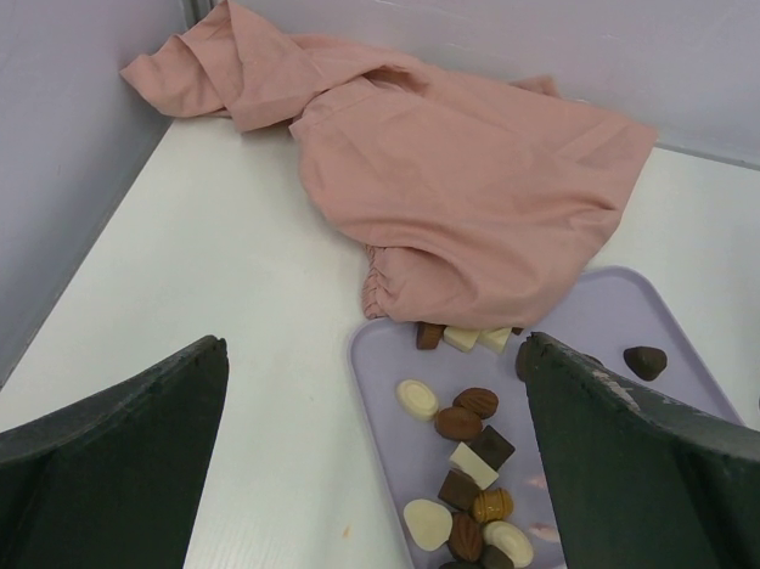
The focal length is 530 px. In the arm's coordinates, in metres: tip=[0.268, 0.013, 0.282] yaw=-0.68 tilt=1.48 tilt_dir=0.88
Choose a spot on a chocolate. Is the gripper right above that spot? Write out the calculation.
Chocolate: at (489, 444)
Spot straight below the gripper: (341, 518)
Gap right in the image ≈ 0.109 m
Gap up in the image ≈ 0.051 m
Image right, in the arm's axes = (cos(yaw), sin(yaw)) = (cos(-0.68), sin(-0.68)) = (0.778, -0.629)
Image up, in the arm's axes = (-sin(yaw), cos(yaw)) = (0.629, 0.778)
Move = gap right × image right + gap up × image up = 0.109 × (0.778, -0.629) + 0.051 × (0.629, 0.778) = (0.117, -0.029) m
New position = tip + move = (0.268, 0.013) + (0.117, -0.029) = (0.385, -0.016) m
Length of the move = √(0.117² + (-0.029)²) = 0.121 m
Lined up (within 0.02 m)? 0.121 ≥ 0.02, so no
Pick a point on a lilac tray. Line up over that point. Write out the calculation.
Lilac tray: at (611, 316)
Spot straight below the gripper: (341, 518)
Gap right in the image ≈ 0.246 m
Gap up in the image ≈ 0.179 m
Image right, in the arm's axes = (cos(yaw), sin(yaw)) = (cos(-0.68), sin(-0.68)) = (0.778, -0.629)
Image up, in the arm's axes = (-sin(yaw), cos(yaw)) = (0.629, 0.778)
Move = gap right × image right + gap up × image up = 0.246 × (0.778, -0.629) + 0.179 × (0.629, 0.778) = (0.304, -0.015) m
New position = tip + move = (0.268, 0.013) + (0.304, -0.015) = (0.572, -0.002) m
Length of the move = √(0.304² + (-0.015)²) = 0.304 m
Lined up before the move (within 0.02 m)? 0.304 ≥ 0.02, so no
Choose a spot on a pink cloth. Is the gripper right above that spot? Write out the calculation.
Pink cloth: at (471, 173)
Spot straight below the gripper: (341, 518)
Gap right in the image ≈ 0.112 m
Gap up in the image ≈ 0.300 m
Image right, in the arm's axes = (cos(yaw), sin(yaw)) = (cos(-0.68), sin(-0.68)) = (0.778, -0.629)
Image up, in the arm's axes = (-sin(yaw), cos(yaw)) = (0.629, 0.778)
Move = gap right × image right + gap up × image up = 0.112 × (0.778, -0.629) + 0.300 × (0.629, 0.778) = (0.276, 0.163) m
New position = tip + move = (0.268, 0.013) + (0.276, 0.163) = (0.544, 0.176) m
Length of the move = √(0.276² + 0.163²) = 0.321 m
Lined up (within 0.02 m)? 0.321 ≥ 0.02, so no
